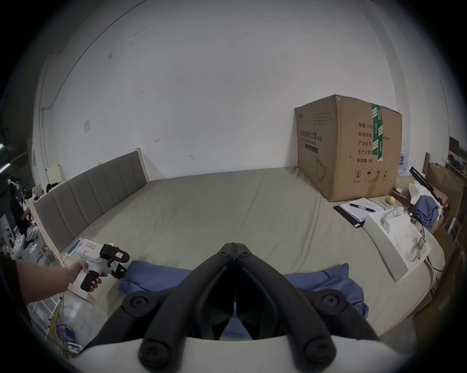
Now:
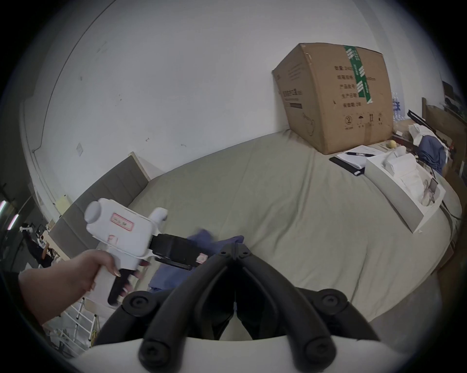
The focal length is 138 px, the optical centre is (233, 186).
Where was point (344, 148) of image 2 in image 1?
[347, 198]
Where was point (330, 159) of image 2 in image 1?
[334, 207]
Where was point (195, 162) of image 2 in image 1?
[200, 177]
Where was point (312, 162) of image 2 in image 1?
[318, 208]
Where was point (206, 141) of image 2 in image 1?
[215, 159]
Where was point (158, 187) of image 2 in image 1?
[157, 191]
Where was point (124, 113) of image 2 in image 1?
[141, 106]
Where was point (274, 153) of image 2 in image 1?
[282, 190]
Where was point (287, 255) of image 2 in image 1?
hidden
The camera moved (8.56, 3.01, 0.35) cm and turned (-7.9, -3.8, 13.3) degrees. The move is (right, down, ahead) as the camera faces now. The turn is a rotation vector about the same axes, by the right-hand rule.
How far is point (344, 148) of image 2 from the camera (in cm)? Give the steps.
Same point in image 1: (347, 198)
Lens distortion: too large to triangulate
Depth ≈ 49.7 cm
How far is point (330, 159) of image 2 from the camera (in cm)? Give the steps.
Same point in image 1: (334, 207)
Lens distortion: too large to triangulate
Depth ≈ 48.3 cm
